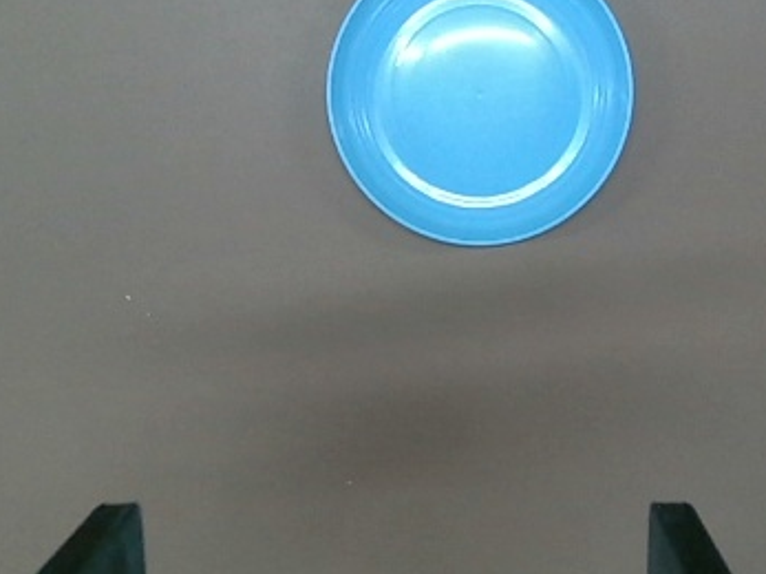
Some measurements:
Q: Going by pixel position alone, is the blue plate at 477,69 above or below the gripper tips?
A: Above
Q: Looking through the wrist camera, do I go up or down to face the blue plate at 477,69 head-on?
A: Up
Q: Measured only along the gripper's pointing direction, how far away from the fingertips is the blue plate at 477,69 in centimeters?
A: Approx. 41.6 centimetres
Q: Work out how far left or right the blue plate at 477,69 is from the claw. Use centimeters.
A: Right: 2.6 centimetres
